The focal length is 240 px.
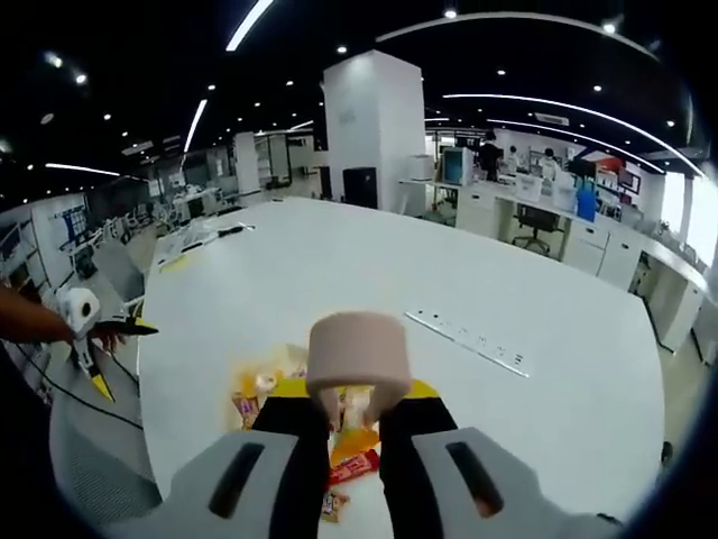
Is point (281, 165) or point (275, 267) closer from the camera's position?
point (275, 267)

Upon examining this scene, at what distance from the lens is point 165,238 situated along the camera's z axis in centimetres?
121.0

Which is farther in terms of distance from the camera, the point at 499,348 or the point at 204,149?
the point at 204,149

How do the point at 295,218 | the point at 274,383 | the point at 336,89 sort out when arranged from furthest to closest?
the point at 336,89, the point at 295,218, the point at 274,383

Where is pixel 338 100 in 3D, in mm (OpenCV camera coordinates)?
(-252, -2422, 2707)

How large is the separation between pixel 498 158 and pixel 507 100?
6.562 ft

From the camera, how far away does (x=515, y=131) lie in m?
4.795

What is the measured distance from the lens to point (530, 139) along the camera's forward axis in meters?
4.561

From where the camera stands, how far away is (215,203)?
4.934 metres

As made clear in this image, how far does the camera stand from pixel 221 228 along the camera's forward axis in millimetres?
1218

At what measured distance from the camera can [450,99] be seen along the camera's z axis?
429.3 centimetres

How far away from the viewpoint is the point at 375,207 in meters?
2.932

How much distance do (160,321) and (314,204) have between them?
1.247m

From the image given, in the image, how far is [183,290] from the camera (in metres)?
0.628

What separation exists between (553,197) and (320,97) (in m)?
5.144

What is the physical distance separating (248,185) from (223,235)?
18.547 feet

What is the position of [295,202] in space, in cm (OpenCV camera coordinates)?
(-45.0, -51.9, 167.6)
